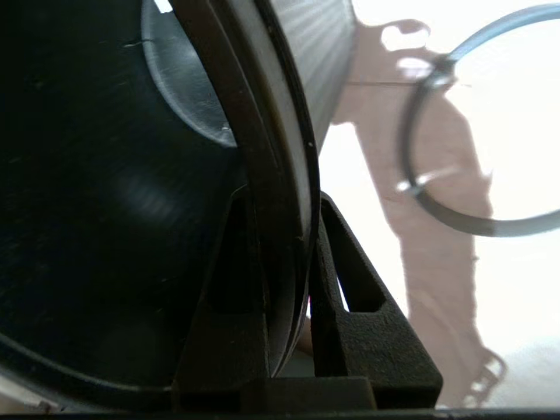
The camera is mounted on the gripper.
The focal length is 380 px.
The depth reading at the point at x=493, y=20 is 0.362 m.
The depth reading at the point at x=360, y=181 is 0.477 m.
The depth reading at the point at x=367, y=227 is 0.514 m.
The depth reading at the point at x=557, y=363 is 0.597 m.
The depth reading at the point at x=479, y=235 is 0.495 m.
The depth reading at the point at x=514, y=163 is 0.438 m.
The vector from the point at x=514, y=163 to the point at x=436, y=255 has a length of 0.151 m.
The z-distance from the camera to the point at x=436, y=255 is 0.522 m.
